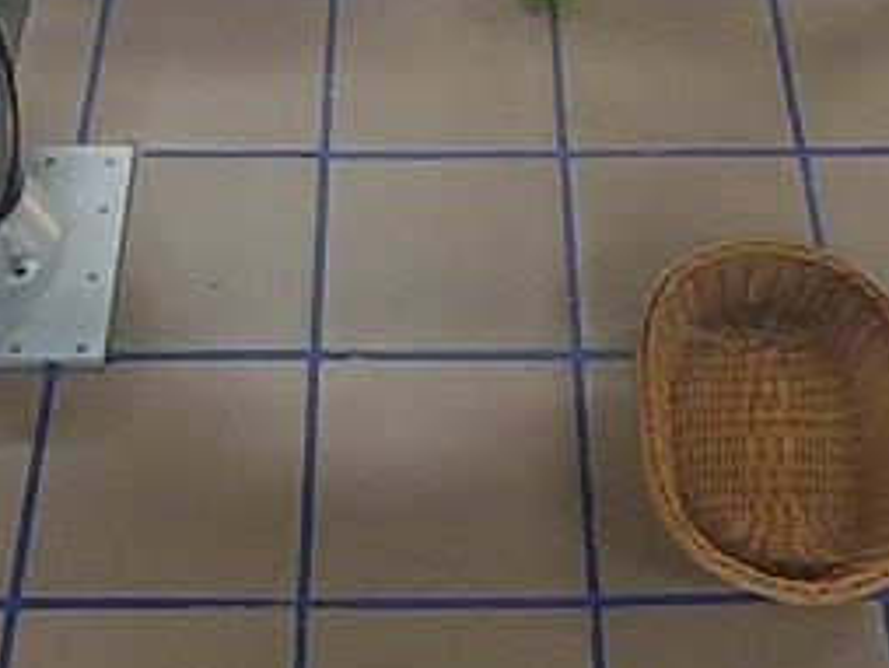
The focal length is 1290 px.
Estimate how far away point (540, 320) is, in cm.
120.0
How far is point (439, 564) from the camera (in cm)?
108.2
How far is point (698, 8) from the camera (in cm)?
140.0
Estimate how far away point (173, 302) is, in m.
1.217
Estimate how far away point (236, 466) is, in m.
1.127
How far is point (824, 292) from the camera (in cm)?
115.7
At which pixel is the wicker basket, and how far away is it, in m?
(792, 452), 1.111 m
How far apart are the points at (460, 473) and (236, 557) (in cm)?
20.5
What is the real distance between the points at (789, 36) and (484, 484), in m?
0.631
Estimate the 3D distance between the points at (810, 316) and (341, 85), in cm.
54.0
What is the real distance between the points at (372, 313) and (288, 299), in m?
0.083
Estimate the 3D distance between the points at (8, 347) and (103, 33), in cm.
40.9
